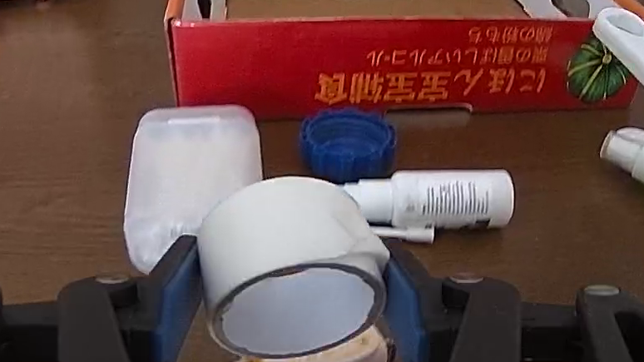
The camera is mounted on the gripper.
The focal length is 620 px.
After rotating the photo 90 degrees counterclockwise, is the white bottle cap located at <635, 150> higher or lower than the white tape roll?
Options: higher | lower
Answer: higher
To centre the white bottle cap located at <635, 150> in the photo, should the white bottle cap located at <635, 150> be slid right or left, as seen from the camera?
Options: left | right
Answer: left
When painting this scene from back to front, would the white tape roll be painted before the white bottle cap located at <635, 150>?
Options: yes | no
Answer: no
